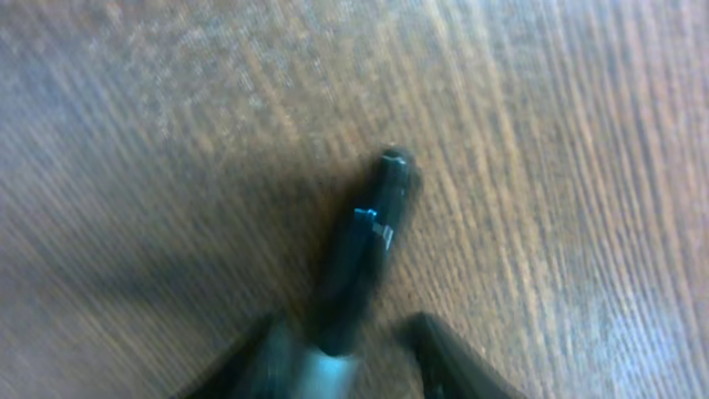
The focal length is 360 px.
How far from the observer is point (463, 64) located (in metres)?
0.072

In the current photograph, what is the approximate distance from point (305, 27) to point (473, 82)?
36 mm

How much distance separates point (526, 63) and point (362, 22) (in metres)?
0.034

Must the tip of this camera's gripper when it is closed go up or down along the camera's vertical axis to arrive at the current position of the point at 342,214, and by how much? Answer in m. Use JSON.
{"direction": "up", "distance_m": 0.031}

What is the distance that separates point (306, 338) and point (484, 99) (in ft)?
0.250

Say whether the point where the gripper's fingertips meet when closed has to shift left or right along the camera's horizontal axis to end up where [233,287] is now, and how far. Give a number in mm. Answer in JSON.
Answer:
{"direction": "left", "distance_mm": 31}

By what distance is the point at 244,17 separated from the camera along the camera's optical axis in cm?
7.1

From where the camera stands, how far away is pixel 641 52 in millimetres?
70

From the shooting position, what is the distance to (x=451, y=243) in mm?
87

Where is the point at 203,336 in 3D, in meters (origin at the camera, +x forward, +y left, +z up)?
(0.101, 0.042, -0.039)

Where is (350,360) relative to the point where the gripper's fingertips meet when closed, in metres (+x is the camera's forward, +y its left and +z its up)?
(0.008, 0.000, -0.012)

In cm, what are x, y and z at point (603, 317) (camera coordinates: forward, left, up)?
(9.3, -6.6, -3.1)

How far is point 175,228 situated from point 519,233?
8.4cm

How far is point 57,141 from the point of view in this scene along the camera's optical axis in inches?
3.22

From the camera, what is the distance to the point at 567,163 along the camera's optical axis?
0.258 ft

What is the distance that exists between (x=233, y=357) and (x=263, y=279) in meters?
0.027

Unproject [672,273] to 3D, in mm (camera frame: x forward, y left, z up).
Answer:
(88, -79, -18)

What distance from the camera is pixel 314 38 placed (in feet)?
0.235

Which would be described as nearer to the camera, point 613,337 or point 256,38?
point 256,38

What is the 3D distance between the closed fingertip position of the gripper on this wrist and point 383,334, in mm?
10

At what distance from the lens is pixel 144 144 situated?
3.20 inches

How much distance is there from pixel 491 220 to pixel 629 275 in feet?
0.128

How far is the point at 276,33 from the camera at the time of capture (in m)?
0.072

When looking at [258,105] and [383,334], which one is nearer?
[258,105]

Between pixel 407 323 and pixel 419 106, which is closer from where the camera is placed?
pixel 419 106
